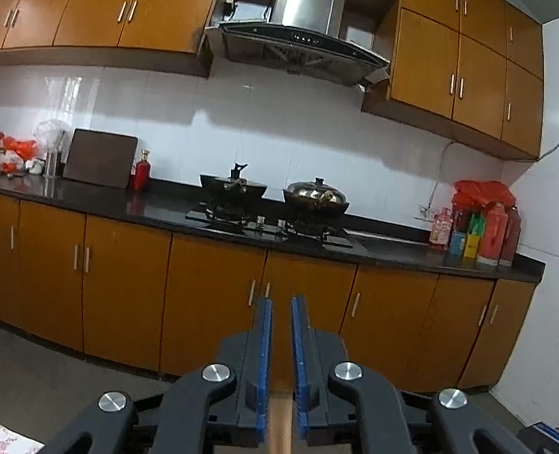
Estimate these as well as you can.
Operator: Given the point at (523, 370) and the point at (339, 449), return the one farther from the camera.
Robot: the point at (523, 370)
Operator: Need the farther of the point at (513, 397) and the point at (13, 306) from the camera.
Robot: the point at (513, 397)
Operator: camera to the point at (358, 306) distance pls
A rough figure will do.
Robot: 141 cm
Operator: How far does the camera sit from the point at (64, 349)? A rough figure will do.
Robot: 137 cm
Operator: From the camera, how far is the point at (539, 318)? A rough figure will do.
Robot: 145 cm
